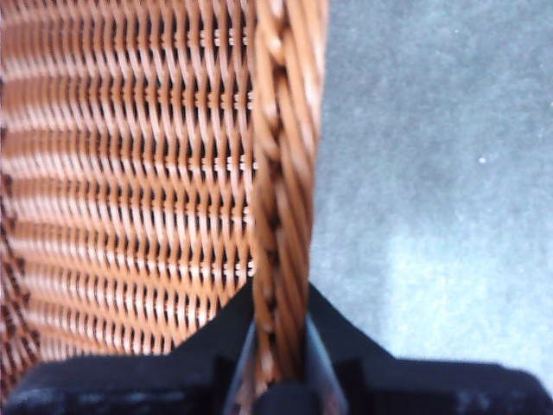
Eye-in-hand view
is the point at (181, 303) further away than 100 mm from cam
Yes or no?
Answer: yes
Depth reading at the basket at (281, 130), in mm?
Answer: roughly 86 mm
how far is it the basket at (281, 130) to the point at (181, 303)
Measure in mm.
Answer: roughly 104 mm
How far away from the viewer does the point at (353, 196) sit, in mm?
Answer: roughly 150 mm
